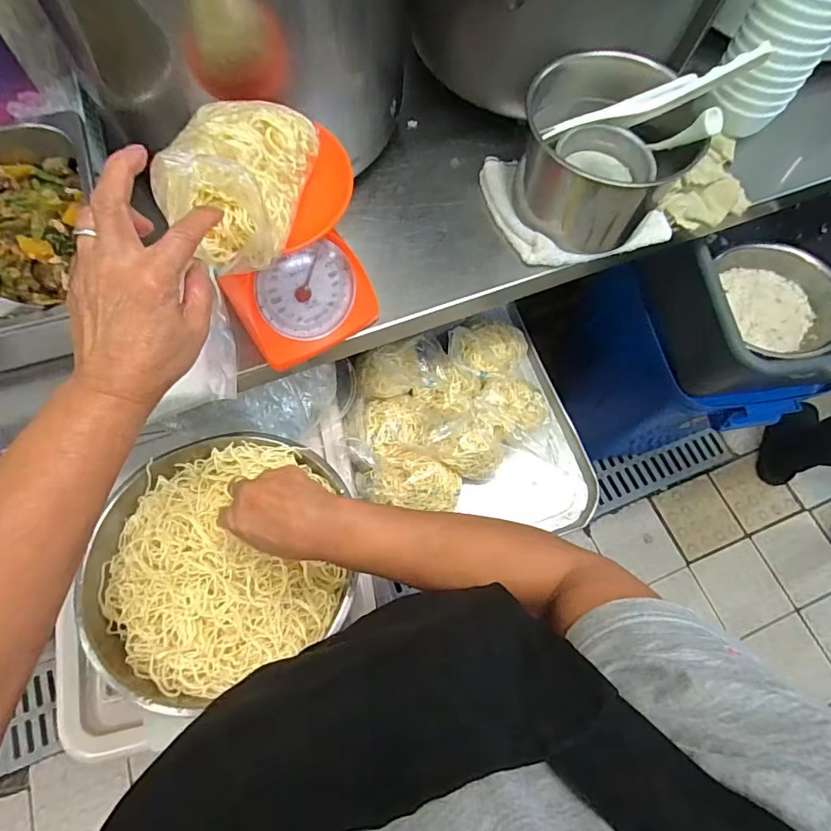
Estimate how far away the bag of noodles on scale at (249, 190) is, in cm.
39.2
